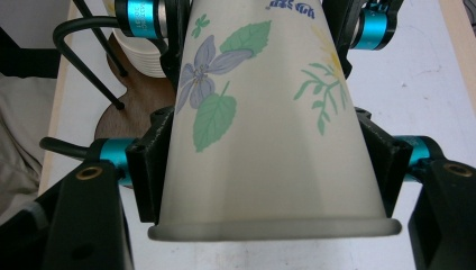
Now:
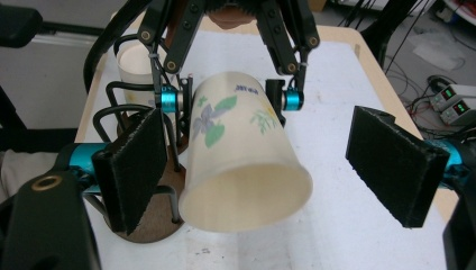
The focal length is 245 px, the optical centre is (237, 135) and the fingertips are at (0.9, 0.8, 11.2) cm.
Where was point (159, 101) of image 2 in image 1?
[124, 15]
